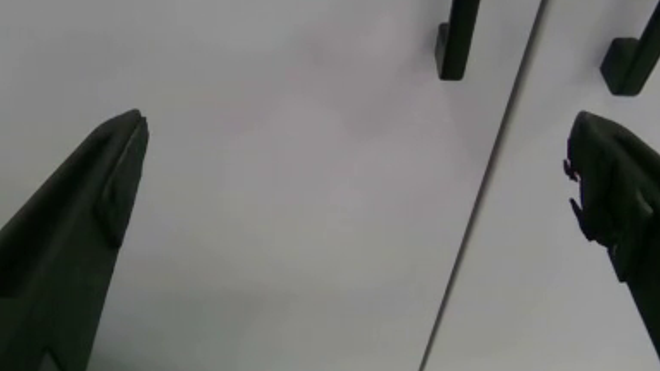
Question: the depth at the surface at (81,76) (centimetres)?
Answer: 29.7

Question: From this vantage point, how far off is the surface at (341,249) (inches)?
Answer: 15.9

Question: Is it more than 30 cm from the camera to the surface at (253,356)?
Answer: Yes.

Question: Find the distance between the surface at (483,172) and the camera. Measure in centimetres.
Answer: 33.0

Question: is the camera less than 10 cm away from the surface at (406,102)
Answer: No.

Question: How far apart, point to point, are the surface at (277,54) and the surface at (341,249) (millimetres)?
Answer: 171

